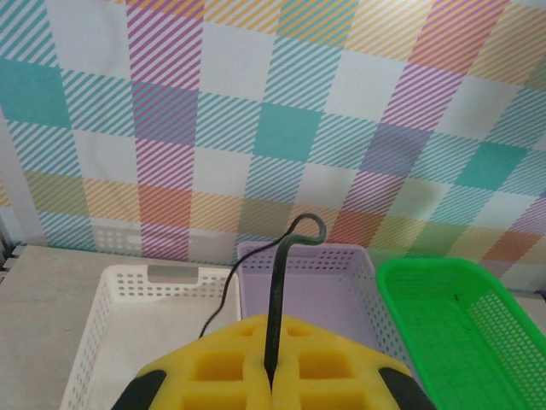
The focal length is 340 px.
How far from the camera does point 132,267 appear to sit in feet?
1.71

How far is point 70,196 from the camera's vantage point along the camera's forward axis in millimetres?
557

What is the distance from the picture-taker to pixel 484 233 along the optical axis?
26.02 inches

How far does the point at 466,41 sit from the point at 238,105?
11.95 inches

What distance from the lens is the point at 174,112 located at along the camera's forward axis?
468 mm

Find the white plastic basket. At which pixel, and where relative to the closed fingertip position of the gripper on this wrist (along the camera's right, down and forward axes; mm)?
(90, 333), offset (-241, 137, 357)

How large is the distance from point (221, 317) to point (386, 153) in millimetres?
386

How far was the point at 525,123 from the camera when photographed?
0.50m

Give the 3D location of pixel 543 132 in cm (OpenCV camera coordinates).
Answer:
(42.5, -11.3, 51.3)

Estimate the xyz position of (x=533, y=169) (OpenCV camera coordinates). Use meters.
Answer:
(0.449, -0.062, 0.560)

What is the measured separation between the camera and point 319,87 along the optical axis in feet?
1.49

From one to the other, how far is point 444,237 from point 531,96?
291 mm

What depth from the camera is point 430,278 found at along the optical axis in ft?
2.18

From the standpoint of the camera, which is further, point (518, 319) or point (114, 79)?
point (518, 319)

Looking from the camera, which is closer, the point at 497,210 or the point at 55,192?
the point at 55,192

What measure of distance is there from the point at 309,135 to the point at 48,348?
49.9 centimetres

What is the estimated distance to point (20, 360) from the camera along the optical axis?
470 millimetres

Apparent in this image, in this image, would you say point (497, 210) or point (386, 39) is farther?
point (497, 210)
